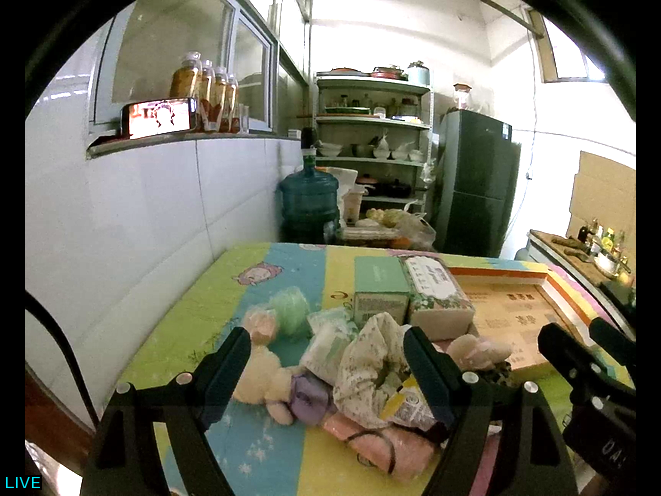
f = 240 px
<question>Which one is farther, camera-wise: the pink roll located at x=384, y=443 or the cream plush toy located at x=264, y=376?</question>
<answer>cream plush toy</answer>
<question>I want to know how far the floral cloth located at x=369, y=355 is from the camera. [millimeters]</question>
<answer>183</answer>
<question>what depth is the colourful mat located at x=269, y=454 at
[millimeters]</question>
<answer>150</answer>
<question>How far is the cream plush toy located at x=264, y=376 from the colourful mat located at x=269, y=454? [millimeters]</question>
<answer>76</answer>
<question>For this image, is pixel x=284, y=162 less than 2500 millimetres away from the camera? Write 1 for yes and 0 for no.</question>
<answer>1</answer>
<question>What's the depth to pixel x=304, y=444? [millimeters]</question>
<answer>163</answer>
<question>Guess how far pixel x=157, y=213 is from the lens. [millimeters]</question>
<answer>298</answer>
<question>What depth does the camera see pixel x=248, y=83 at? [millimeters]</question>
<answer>718</answer>
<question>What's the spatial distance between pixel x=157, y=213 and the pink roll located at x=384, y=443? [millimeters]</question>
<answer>423</answer>
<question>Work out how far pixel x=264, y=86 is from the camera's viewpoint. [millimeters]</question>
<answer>896</answer>
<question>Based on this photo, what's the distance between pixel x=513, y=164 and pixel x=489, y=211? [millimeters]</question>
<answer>548</answer>
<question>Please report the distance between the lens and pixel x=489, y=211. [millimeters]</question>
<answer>1711</answer>
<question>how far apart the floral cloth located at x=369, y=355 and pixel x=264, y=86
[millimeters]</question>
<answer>1272</answer>
